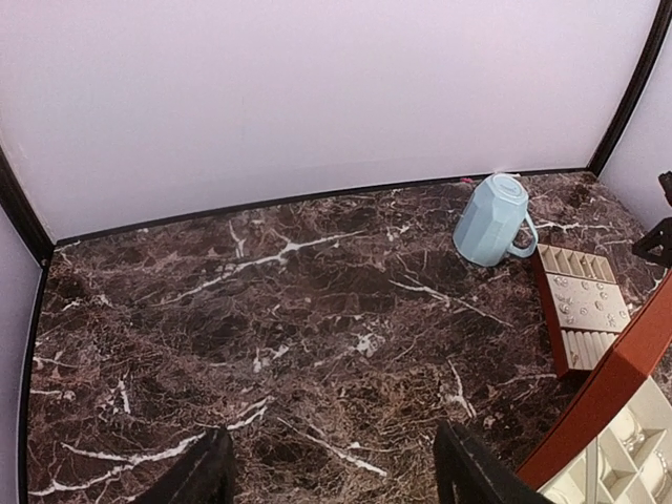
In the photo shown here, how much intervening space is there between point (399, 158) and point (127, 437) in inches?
21.08

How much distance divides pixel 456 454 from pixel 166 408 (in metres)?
0.323

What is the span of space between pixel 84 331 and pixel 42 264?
0.200 metres

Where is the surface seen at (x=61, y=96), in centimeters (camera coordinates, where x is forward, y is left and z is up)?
(32.4, 32.1, 19.0)

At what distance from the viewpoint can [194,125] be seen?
42.1 cm

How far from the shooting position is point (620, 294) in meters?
0.418

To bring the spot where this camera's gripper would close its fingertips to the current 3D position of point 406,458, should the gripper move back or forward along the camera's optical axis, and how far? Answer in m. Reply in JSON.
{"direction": "forward", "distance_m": 0.206}

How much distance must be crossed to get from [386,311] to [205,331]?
20.7cm

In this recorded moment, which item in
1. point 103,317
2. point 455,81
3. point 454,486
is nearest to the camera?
point 454,486

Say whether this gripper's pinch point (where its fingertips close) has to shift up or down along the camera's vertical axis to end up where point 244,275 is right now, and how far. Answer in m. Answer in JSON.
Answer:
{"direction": "up", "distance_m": 0.027}

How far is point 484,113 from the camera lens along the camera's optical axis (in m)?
0.540

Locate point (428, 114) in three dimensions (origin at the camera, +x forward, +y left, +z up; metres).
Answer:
(0.514, -0.157, 0.214)

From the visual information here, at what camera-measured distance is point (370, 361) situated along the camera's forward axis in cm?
36.7

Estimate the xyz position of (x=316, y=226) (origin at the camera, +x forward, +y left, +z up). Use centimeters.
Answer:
(49.5, 1.5, 3.8)

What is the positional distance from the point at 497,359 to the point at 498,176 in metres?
0.227

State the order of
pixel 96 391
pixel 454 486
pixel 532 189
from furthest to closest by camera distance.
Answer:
1. pixel 532 189
2. pixel 96 391
3. pixel 454 486

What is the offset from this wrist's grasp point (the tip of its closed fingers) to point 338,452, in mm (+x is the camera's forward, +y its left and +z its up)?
(209, -8, -130)

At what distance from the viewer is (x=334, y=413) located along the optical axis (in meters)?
0.327

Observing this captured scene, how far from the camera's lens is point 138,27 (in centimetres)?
30.7

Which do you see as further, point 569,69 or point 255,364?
point 569,69

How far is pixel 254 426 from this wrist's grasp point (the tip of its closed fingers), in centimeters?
25.6

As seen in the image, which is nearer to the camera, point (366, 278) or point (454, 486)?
point (454, 486)

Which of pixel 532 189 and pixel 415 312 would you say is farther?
pixel 532 189

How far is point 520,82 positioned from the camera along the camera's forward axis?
50.6 centimetres

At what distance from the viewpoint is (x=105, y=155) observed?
40.4 centimetres

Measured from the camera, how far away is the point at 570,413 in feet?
0.588

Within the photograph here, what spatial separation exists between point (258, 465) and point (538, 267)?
1.444ft
